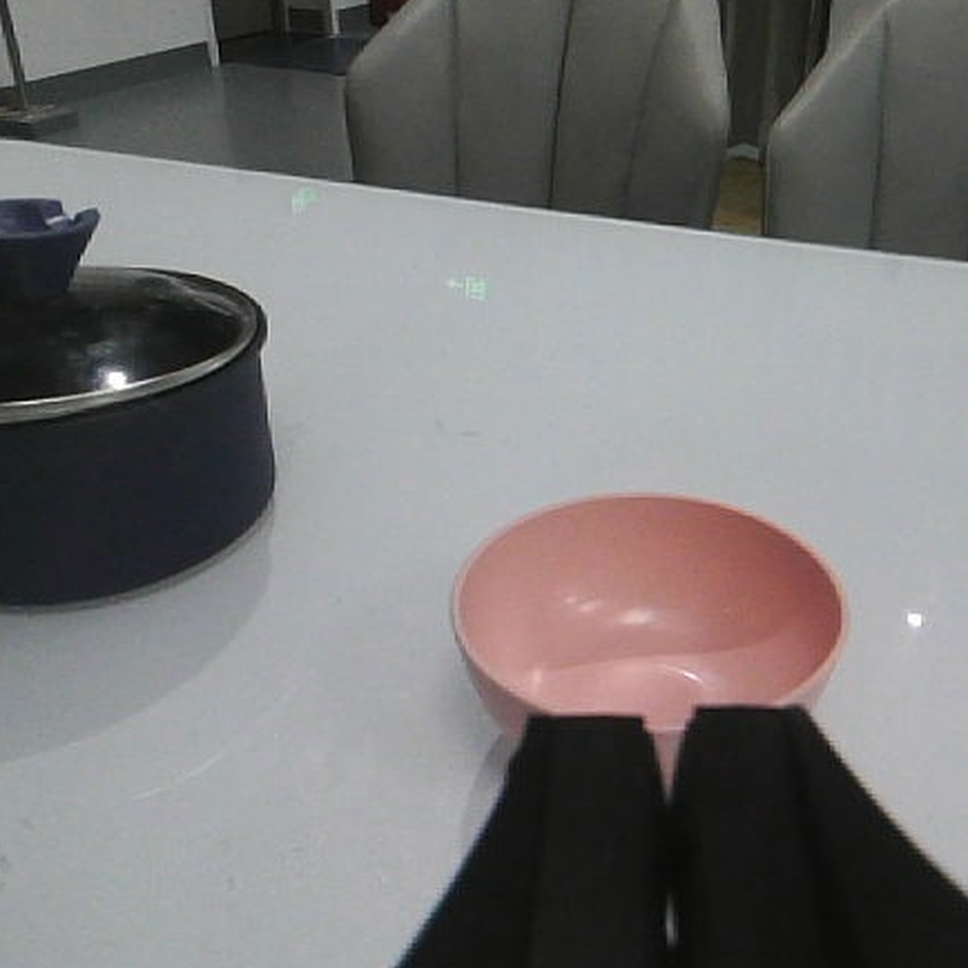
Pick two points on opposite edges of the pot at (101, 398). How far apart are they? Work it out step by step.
True span: about 14.4 cm
Edge pixels: (104, 268), (104, 594)
Span in pixels = 594 - 268 = 326 px
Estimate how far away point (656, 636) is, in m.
0.43
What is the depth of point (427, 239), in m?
0.87
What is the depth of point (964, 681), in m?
0.44
